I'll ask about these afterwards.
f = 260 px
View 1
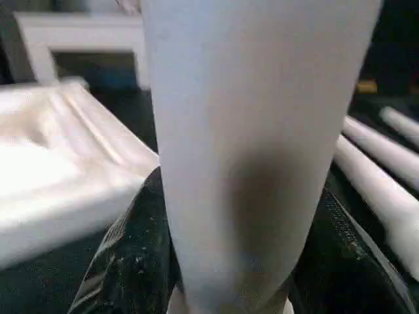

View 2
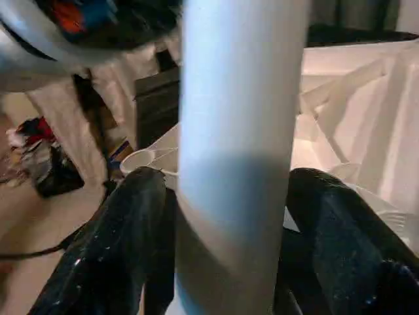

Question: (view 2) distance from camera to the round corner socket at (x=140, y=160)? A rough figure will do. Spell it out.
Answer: fifteen inches

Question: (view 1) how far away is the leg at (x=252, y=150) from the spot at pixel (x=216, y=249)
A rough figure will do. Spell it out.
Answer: one inch

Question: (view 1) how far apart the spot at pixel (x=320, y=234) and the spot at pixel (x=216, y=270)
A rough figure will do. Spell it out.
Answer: one inch

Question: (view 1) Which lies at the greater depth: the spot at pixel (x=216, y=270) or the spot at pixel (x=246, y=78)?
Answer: the spot at pixel (x=216, y=270)

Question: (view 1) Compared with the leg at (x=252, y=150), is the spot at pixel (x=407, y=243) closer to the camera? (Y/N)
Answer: N

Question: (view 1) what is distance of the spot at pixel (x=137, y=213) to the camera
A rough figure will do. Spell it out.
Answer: three inches

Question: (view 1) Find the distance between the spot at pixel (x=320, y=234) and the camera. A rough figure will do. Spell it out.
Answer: three inches

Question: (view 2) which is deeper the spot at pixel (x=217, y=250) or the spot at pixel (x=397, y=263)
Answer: the spot at pixel (x=217, y=250)

